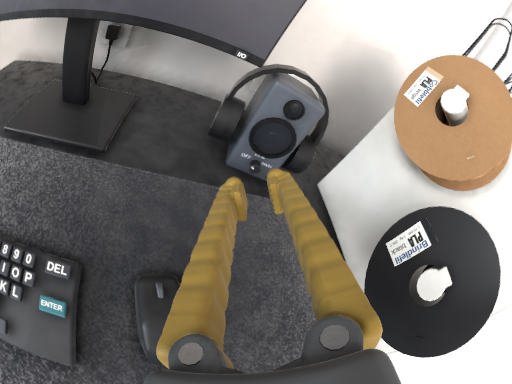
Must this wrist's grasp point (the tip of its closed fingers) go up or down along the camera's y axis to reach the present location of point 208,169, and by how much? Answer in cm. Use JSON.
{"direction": "up", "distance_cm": 3.9}

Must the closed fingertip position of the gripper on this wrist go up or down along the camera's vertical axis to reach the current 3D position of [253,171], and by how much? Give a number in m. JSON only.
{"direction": "up", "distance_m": 0.036}

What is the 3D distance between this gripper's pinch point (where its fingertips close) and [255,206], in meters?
0.12

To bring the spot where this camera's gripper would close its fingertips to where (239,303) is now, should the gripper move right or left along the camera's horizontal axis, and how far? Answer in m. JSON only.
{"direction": "left", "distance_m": 0.022}

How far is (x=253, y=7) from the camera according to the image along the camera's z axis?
0.18 meters

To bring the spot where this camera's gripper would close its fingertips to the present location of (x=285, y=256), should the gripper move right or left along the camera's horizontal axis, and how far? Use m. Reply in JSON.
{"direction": "right", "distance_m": 0.046}

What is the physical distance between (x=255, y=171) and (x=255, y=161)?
1.8 centimetres

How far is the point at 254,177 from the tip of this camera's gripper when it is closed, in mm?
169

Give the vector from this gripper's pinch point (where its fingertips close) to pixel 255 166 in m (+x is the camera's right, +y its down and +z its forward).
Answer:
(-0.002, -0.044, 0.119)

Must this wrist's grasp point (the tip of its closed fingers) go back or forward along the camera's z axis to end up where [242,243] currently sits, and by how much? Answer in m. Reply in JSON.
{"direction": "forward", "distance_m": 0.056}

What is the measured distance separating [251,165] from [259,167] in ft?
0.05

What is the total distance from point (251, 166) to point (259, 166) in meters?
0.01

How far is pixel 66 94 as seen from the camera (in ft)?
0.76

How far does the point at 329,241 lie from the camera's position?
0.322 ft

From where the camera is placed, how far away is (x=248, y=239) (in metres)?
0.30

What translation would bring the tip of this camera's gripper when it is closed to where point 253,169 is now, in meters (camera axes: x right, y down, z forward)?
(-0.006, -0.039, 0.124)

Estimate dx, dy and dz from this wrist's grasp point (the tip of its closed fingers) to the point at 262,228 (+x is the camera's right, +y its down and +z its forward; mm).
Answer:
(9, 59, 93)

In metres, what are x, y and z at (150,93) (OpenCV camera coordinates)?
(-0.251, -0.234, 0.404)

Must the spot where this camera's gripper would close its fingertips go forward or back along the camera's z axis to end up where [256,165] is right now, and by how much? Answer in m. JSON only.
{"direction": "forward", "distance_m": 0.119}

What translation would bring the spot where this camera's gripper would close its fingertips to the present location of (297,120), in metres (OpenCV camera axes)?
(0.064, -0.112, 0.071)
